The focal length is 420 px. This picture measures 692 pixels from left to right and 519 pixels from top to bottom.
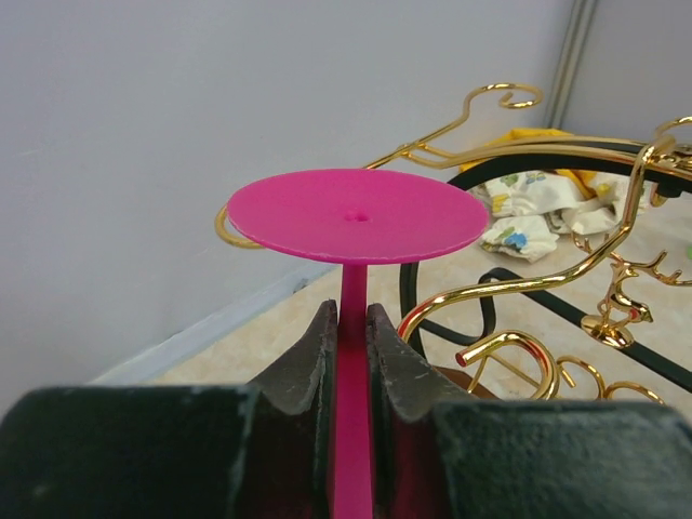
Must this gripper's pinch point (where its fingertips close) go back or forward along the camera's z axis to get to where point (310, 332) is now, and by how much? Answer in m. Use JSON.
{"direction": "back", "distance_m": 0.033}

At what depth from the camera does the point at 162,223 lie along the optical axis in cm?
40.2

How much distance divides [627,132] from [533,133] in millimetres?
287

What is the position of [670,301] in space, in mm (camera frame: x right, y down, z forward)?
(375, 48, 490)

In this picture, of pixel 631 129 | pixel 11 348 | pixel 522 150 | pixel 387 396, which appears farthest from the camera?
pixel 631 129

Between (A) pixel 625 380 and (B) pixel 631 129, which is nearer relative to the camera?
(A) pixel 625 380

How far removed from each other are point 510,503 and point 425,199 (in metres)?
0.112

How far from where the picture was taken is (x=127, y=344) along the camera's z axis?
434 mm

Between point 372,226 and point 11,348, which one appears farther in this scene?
point 11,348

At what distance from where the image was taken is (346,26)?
0.440 m

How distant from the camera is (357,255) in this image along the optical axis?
9.9 centimetres

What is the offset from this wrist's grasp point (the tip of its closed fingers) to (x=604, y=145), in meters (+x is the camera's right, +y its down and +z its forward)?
(0.098, -0.064, 0.015)

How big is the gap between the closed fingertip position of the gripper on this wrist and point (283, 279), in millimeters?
401

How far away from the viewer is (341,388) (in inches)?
4.90

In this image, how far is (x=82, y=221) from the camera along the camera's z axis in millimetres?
351

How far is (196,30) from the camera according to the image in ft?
1.124

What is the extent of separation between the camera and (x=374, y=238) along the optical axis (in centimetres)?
10.8

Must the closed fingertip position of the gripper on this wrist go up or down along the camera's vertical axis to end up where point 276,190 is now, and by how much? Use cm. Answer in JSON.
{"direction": "up", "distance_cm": 4.1}

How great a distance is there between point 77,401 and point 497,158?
0.665 ft

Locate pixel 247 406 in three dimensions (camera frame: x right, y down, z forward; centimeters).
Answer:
(-1.0, 1.4, 3.9)

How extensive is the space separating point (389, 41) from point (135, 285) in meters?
0.388

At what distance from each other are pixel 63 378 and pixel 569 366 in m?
0.500

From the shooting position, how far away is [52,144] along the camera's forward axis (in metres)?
0.311

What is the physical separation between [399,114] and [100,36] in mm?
355

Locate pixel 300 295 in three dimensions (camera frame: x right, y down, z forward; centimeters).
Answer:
(-6.3, 4.3, 51.8)

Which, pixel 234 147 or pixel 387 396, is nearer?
pixel 387 396

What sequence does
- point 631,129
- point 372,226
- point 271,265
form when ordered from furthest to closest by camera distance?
point 631,129 > point 271,265 > point 372,226
